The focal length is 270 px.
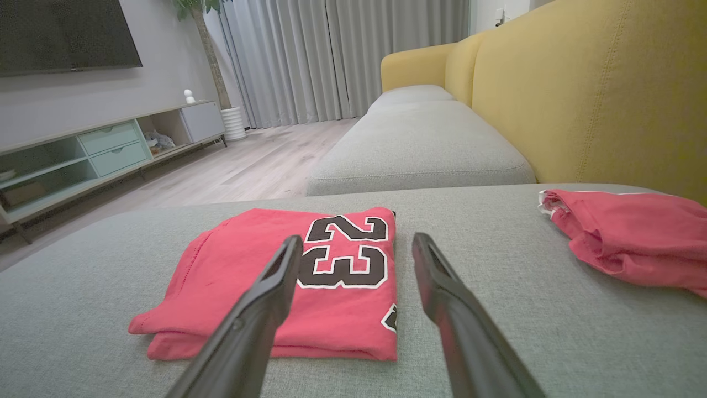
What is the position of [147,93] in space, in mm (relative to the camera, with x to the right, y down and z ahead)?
(-1892, -1167, 2427)

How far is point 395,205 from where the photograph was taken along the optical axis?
1.283ft

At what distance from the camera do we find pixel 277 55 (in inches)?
136.68

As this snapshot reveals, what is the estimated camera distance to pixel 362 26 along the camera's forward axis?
3170 mm

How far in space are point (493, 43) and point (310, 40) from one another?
2.96 metres

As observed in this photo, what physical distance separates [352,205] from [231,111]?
3351 millimetres

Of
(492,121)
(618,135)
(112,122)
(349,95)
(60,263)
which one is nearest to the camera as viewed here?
(60,263)

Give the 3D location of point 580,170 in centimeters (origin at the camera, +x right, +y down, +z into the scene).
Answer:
(43.5, -9.7, 51.1)

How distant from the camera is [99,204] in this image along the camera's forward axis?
6.054 feet

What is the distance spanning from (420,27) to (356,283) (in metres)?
3.73

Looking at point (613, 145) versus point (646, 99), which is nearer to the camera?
point (646, 99)

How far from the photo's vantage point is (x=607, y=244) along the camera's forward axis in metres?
0.21

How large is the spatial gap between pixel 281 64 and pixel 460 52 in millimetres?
2635

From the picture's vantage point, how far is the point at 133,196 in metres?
1.90

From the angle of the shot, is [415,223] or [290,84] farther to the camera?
[290,84]

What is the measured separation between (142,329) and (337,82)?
379.6cm

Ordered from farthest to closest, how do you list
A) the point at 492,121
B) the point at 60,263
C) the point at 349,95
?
the point at 349,95 → the point at 492,121 → the point at 60,263

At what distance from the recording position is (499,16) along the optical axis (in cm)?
186.5

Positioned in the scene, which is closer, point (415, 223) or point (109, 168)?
point (415, 223)

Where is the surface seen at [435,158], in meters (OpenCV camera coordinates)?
(0.192, -0.146, 0.642)

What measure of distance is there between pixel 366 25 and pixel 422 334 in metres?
3.80

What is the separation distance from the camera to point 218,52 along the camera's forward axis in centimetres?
329.1

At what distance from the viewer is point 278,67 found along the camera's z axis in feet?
11.62
